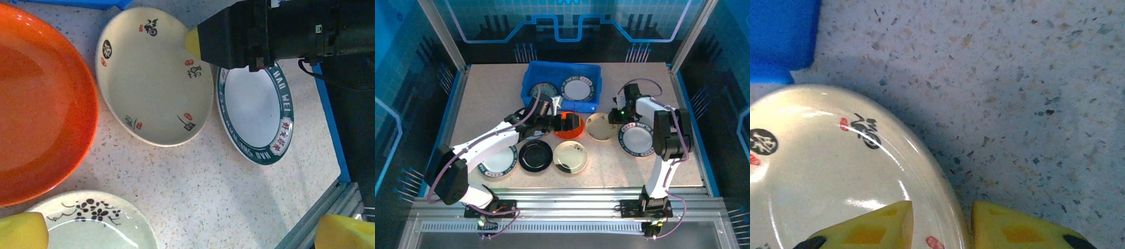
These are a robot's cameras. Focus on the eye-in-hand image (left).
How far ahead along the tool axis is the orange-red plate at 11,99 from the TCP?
Ignoring sideways offset, the orange-red plate at 11,99 is ahead of the fingertips along the gripper's pointing direction by 13.4cm.
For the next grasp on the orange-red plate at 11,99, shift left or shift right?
Horizontally, the orange-red plate at 11,99 is offset from the gripper to the left.
